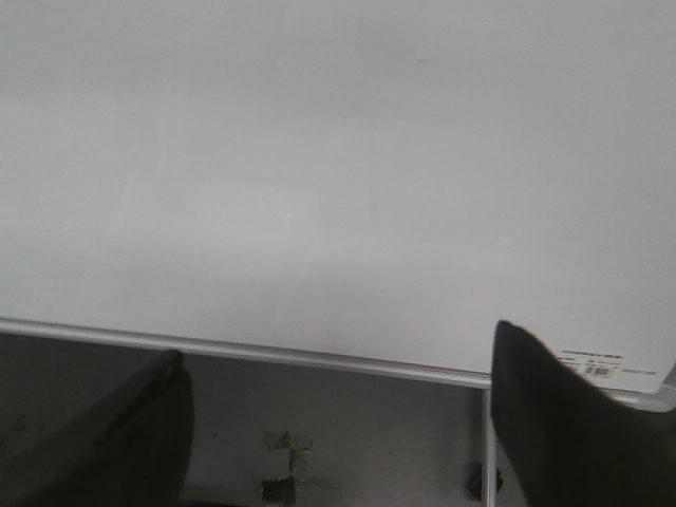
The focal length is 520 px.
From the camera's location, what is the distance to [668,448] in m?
0.072

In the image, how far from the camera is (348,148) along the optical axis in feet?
1.029

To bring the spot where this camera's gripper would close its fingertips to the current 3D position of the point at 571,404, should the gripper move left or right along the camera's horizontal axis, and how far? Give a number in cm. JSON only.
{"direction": "right", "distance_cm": 3.5}

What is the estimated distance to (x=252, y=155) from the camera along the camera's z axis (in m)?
0.323

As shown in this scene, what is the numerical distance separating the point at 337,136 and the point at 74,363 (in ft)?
3.307

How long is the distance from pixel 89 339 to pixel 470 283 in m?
0.314

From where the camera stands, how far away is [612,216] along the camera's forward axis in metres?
0.326

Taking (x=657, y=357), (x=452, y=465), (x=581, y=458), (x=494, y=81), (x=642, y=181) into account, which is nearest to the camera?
(x=581, y=458)

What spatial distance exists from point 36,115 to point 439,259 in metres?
0.272

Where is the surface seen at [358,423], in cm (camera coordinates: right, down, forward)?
(4.9, 37.4, 107.5)

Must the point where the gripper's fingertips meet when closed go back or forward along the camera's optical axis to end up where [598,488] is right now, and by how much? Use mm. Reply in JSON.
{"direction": "back", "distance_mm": 43}

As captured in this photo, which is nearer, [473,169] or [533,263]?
[473,169]

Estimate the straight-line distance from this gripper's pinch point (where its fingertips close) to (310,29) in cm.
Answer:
21.5

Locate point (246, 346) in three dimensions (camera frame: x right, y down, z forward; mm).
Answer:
(-73, 88, 434)

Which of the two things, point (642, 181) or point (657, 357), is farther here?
point (657, 357)

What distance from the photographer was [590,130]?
295 mm

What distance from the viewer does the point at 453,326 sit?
394mm

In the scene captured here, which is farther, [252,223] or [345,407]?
[345,407]

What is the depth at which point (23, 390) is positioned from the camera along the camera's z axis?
3.524 ft

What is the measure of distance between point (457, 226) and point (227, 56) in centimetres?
17.5

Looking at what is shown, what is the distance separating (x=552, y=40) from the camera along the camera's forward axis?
269 mm

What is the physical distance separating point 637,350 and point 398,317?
0.582ft

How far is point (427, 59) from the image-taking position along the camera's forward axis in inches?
11.02

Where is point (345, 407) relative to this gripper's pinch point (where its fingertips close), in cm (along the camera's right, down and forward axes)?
(2.0, 31.3, 96.9)

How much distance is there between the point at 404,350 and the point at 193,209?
0.197 meters

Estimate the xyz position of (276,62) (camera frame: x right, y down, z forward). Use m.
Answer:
(-0.032, -0.098, 0.287)

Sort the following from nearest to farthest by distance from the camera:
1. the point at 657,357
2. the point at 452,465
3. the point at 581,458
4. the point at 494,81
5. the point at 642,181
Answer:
the point at 581,458, the point at 494,81, the point at 642,181, the point at 657,357, the point at 452,465
